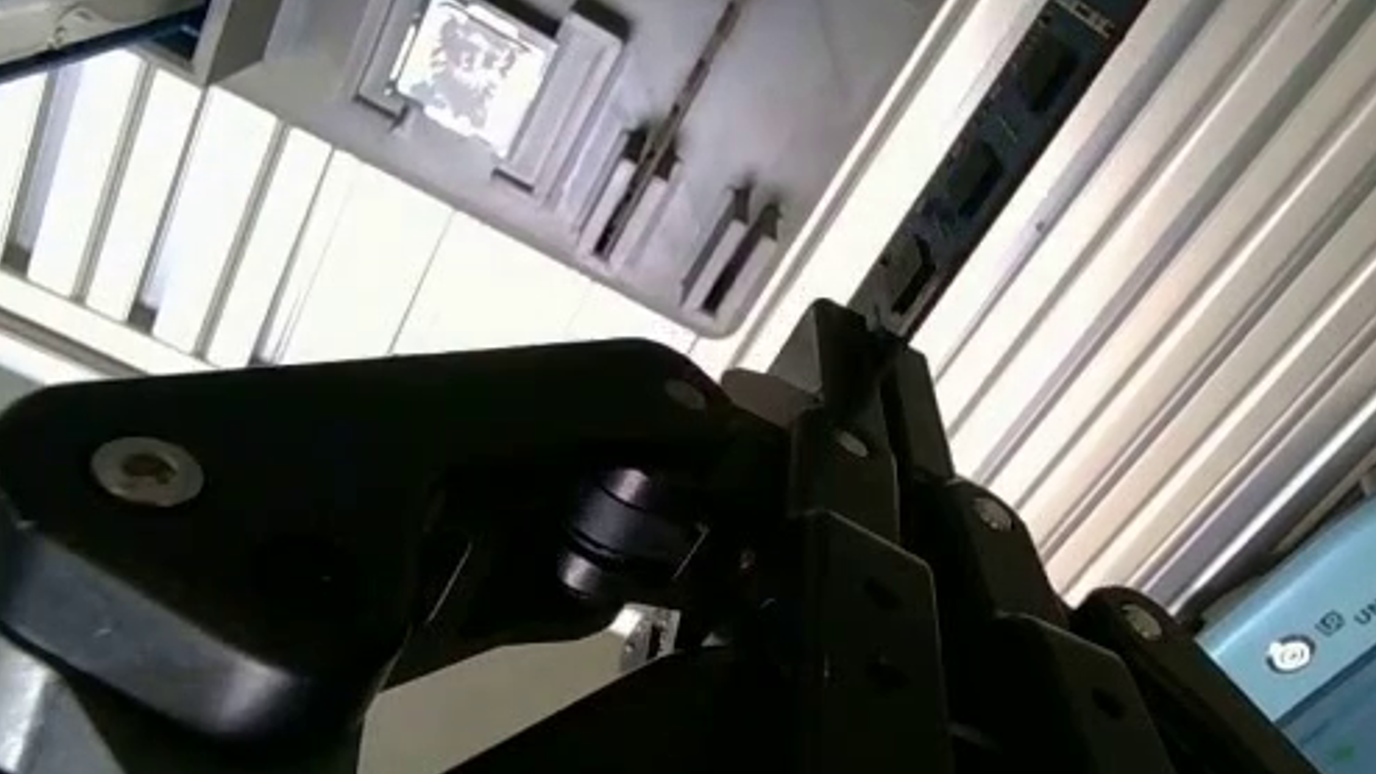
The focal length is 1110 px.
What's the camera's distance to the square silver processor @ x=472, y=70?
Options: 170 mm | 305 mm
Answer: 305 mm
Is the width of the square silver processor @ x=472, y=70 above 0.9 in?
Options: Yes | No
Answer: Yes
